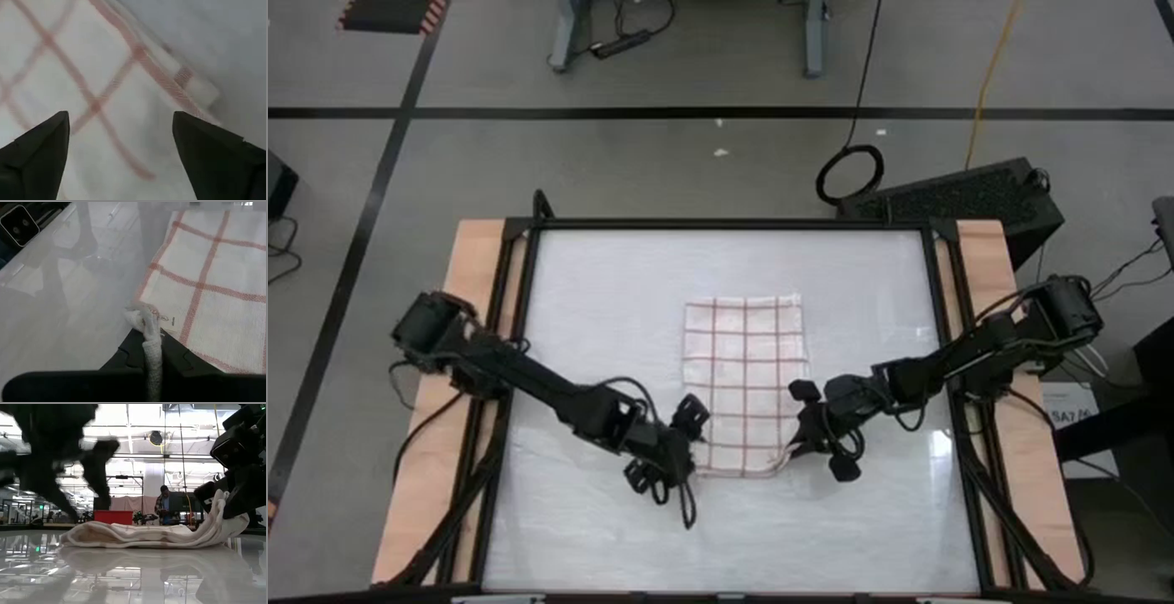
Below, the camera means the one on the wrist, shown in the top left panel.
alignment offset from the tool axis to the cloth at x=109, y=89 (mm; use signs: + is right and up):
(-7, 2)
